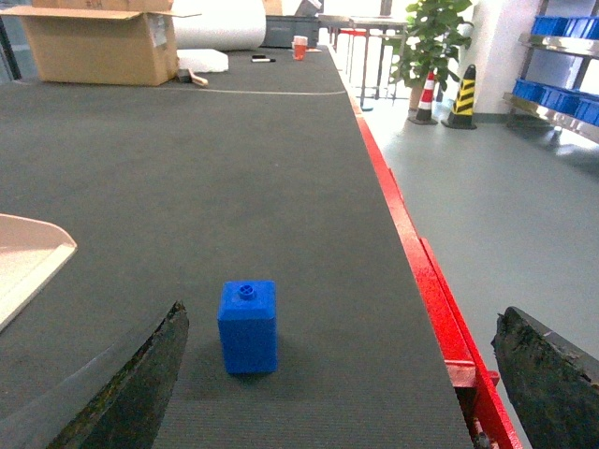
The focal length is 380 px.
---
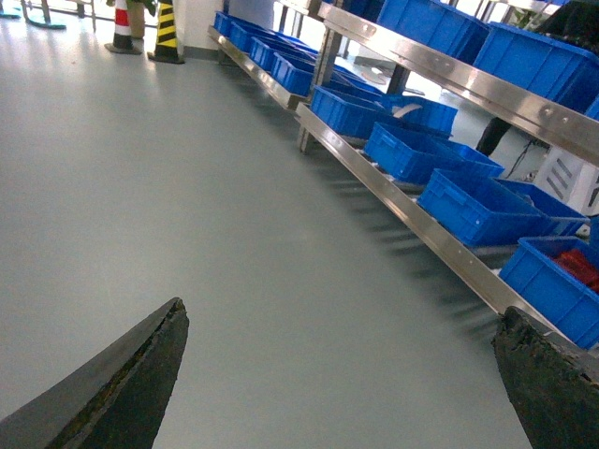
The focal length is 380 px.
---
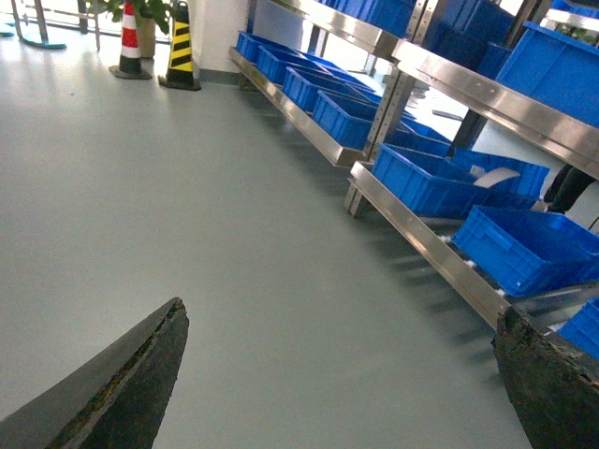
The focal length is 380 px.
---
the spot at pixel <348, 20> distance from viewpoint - 1.71 m
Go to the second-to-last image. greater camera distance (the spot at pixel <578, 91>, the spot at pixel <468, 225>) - the spot at pixel <468, 225>
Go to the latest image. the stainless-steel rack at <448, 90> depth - 1.31 m
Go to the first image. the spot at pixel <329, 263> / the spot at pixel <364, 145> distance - 0.50 m
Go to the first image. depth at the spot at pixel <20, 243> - 0.47 m
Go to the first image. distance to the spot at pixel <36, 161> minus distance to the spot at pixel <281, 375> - 0.44 m
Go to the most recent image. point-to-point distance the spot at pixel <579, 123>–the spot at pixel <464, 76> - 0.41 m
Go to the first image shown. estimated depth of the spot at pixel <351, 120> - 1.08 m
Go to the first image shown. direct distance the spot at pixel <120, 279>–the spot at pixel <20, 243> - 0.16 m
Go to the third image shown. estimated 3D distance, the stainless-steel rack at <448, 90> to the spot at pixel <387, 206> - 0.52 m
